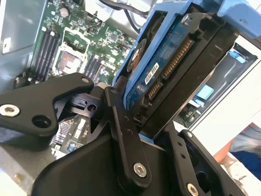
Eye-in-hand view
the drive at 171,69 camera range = 9.4 centimetres.
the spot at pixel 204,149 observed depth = 10.9 centimetres.
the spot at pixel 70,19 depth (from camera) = 39.0 centimetres.
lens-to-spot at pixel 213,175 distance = 9.1 centimetres.
